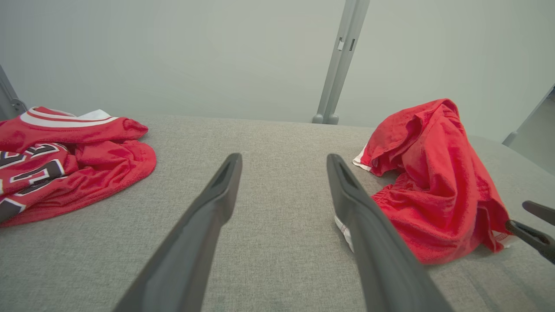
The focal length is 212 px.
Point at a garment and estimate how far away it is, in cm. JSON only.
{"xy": [434, 186], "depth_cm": 20.4}
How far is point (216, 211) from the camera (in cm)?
8.0
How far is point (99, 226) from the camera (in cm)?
19.9
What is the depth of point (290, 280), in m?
0.185
